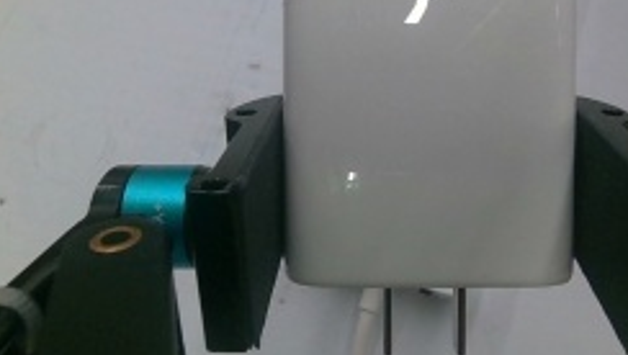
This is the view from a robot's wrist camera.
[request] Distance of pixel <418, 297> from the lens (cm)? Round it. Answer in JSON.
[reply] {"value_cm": 28}
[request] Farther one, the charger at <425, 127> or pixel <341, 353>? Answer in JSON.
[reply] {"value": "pixel <341, 353>"}
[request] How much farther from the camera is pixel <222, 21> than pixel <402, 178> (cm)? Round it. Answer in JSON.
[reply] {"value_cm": 26}
